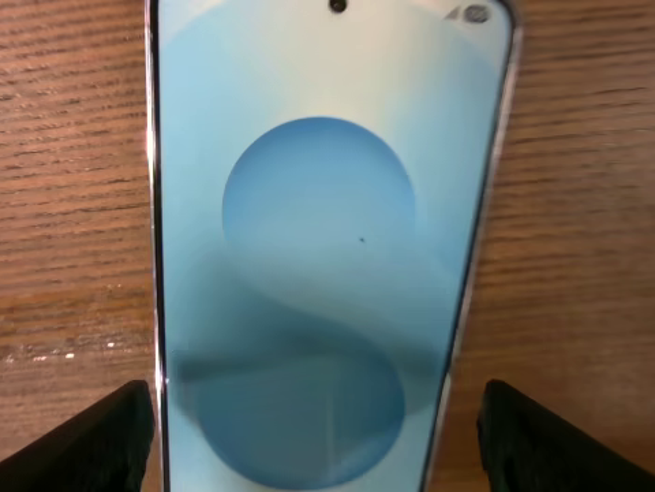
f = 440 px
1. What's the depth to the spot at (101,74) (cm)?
Estimated at 9.1 centimetres.
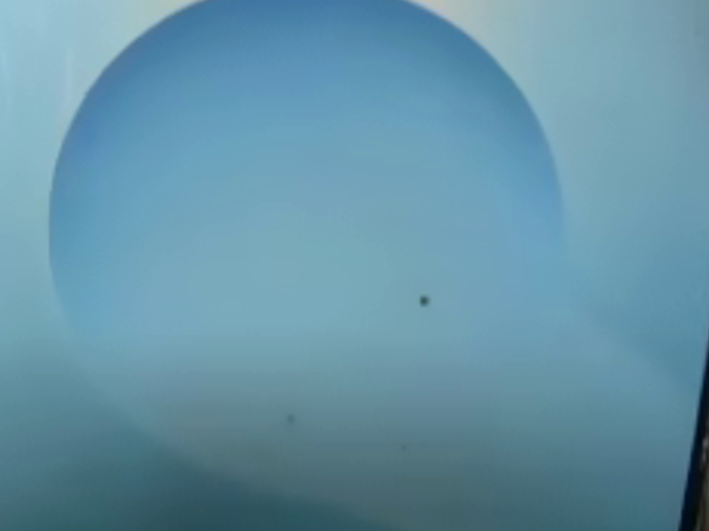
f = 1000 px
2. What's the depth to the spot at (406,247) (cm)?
Estimated at 8.4 centimetres.
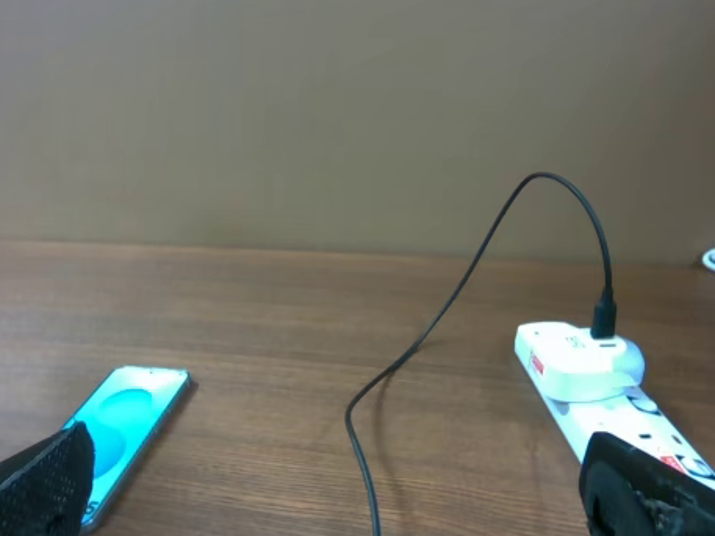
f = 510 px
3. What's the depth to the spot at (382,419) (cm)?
Estimated at 37.0 centimetres.
